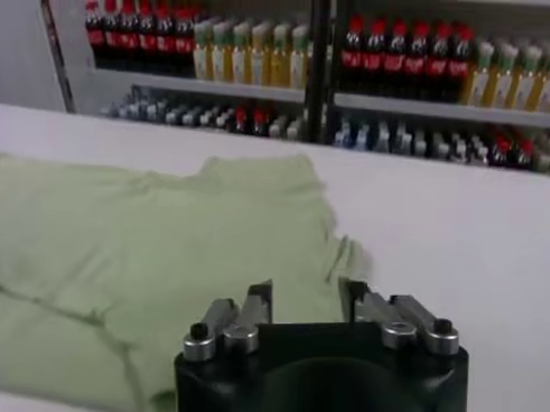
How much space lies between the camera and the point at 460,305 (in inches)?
13.52

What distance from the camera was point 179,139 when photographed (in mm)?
678

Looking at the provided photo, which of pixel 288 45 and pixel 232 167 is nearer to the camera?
pixel 232 167

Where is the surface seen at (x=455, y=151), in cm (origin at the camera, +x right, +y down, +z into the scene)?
(65.8, -19.8, 131.0)

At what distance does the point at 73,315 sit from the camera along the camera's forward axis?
0.331 m

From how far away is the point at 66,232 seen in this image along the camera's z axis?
43.1 centimetres

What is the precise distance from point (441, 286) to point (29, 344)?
0.370 meters

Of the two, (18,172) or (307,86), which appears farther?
(307,86)

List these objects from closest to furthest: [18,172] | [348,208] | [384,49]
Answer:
[348,208] < [18,172] < [384,49]

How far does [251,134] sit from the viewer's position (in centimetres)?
147.5

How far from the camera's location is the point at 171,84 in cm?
143.7

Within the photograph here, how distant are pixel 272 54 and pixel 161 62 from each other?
0.439 metres

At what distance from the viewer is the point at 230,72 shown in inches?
54.98

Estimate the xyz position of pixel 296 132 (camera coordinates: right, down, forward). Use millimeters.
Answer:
(84, -281, 1427)

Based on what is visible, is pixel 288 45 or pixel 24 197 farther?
pixel 288 45

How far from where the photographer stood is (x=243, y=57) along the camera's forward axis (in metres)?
1.354

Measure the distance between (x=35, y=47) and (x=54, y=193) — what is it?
2.228m

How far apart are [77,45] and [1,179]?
6.484ft

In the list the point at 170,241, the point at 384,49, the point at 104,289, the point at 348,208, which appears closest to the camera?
the point at 104,289

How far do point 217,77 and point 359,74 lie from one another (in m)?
0.521

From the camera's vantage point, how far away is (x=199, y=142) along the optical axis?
0.670 meters

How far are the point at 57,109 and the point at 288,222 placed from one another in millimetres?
2454

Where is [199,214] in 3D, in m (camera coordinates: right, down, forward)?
(-0.093, 0.011, 0.472)
